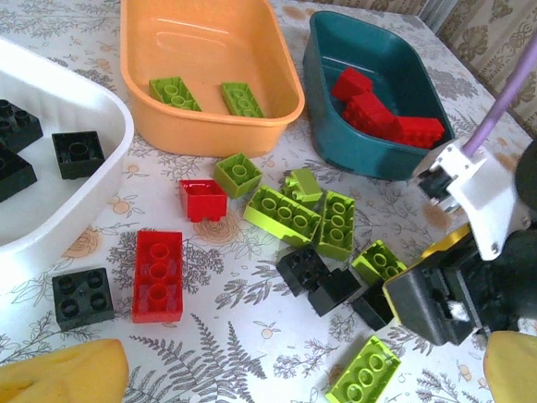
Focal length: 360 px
Q1. displacement to the small red lego seen at <353, 83>, fingertip origin, gripper axes
Report lengths in centimeters.
A1. 6.8 cm to the right, 3.1 cm up and 42.2 cm forward, gripper frame.

Q2. how far r the fingers from the white tray seen at <32, 240>
Report lengths in centimeters.
A2. 17.9 cm in a straight line.

Q3. Compute the distance along the gripper's forward axis from the finger tips to the square black brick seen at <79, 154>. Report lengths in centimeters.
A3. 20.2 cm or so.

Q4. to reach the square black brick seen at <79, 154> do the jaws go right?
A4. no

